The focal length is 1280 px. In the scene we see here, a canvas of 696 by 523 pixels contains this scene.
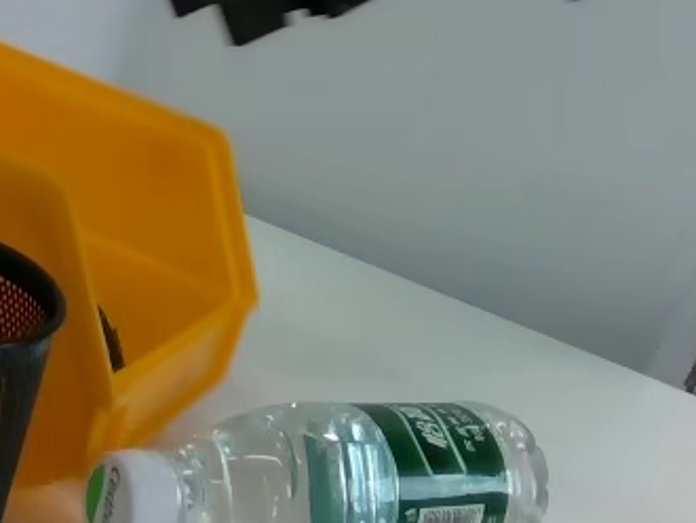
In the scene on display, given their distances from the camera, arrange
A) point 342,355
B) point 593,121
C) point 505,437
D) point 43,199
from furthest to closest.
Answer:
point 593,121 → point 342,355 → point 505,437 → point 43,199

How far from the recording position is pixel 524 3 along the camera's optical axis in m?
0.812

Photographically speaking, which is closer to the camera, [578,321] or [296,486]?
[296,486]

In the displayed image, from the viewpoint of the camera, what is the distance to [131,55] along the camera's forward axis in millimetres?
871

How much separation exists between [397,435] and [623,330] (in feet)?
1.475

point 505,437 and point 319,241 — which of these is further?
point 319,241

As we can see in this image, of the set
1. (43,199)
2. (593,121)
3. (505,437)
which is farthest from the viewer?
(593,121)

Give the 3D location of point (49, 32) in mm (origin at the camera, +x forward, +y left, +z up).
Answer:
(743, 175, 135)

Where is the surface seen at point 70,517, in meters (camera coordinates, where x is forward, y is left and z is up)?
(0.432, 0.094, -0.087)

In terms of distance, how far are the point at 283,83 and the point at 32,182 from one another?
1.618ft

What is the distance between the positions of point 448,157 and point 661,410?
8.37 inches

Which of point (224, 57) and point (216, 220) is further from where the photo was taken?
point (224, 57)

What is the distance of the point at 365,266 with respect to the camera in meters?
0.819

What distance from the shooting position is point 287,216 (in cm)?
88.2

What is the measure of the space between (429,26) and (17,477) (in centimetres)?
50.1

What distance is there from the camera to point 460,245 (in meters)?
0.860

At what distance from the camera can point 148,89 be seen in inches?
34.57

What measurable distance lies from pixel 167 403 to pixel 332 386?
0.170 meters

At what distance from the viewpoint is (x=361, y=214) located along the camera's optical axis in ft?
2.854

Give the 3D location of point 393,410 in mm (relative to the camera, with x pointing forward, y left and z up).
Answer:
(447, -16, -52)

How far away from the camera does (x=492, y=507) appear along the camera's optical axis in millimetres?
448

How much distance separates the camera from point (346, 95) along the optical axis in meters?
0.851
